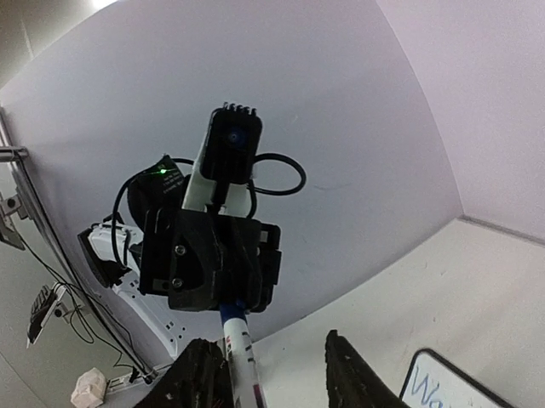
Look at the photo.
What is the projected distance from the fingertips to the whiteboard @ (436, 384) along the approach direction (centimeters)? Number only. 5.2
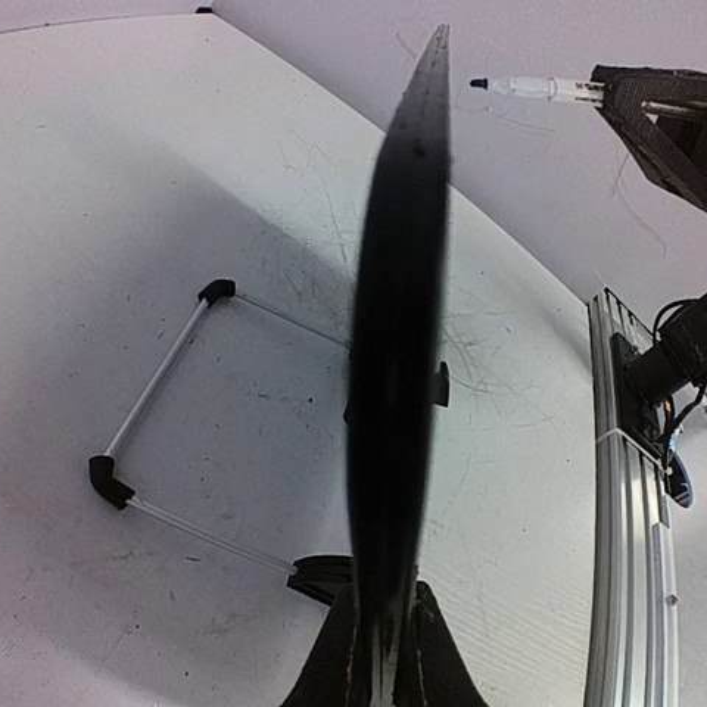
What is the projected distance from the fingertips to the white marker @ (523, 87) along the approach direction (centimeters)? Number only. 14.4
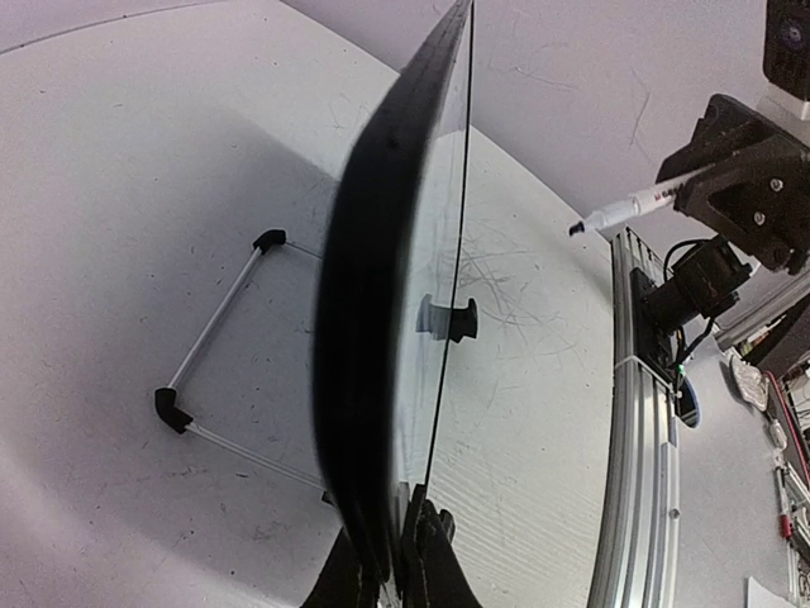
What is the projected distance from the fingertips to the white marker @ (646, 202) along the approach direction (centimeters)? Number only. 10.3
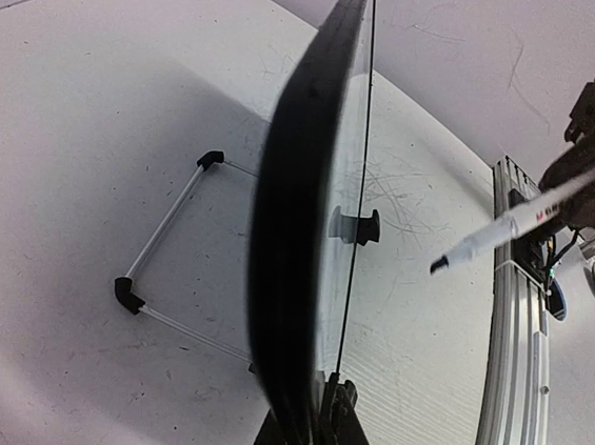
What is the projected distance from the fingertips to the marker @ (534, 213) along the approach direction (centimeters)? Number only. 4.2
